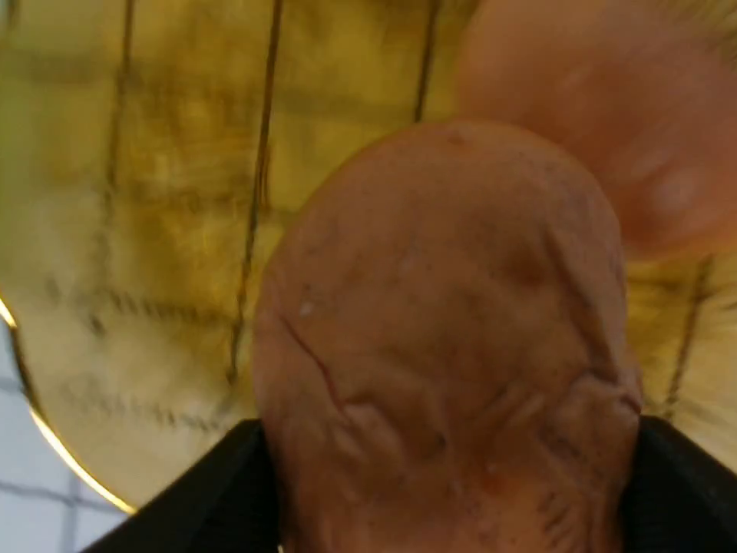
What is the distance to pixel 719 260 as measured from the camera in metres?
0.211

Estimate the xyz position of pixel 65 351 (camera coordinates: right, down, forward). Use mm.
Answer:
(-93, 23, 225)

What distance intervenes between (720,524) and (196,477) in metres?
0.067

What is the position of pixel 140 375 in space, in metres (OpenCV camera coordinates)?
(-0.073, 0.032, 0.232)

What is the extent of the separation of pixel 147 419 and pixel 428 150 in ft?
0.513

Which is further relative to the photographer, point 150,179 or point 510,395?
point 150,179

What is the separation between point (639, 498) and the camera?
103mm

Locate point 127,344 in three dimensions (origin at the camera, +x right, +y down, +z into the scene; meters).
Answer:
(-0.078, 0.022, 0.234)

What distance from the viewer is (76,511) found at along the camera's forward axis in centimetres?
26.0

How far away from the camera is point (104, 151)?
0.232 metres

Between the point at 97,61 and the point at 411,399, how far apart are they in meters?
0.175

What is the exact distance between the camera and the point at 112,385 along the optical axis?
227 mm

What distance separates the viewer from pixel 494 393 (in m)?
0.101

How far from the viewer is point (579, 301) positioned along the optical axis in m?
0.104

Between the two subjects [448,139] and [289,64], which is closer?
[448,139]

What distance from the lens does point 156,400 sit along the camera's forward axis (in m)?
0.230

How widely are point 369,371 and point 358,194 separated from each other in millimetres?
28

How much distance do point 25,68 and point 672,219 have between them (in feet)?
0.637

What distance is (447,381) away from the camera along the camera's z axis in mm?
102

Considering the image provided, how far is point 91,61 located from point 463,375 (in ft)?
0.584

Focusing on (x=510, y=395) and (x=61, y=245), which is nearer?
(x=510, y=395)
